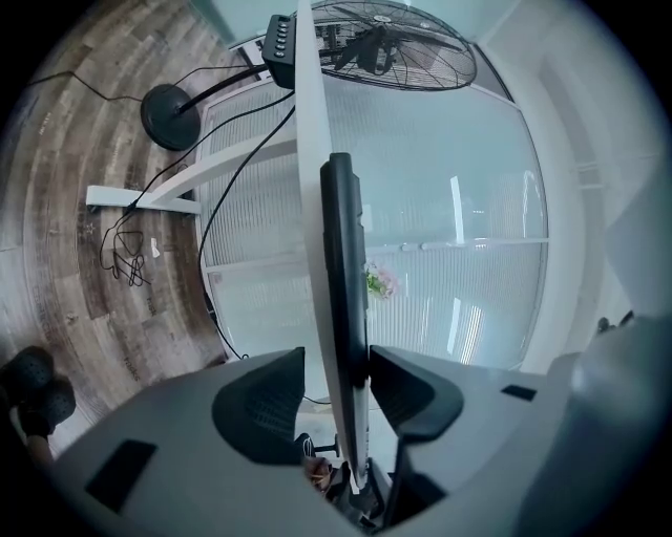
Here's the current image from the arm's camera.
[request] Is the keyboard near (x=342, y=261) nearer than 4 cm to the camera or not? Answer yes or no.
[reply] No.
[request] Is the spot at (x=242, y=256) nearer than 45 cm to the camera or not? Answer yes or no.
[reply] No.
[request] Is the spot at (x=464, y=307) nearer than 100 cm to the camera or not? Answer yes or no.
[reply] Yes.
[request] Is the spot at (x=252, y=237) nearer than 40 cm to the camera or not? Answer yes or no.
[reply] No.
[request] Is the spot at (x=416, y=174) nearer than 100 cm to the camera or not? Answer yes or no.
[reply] Yes.
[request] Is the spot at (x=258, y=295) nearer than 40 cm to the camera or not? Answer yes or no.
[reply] No.
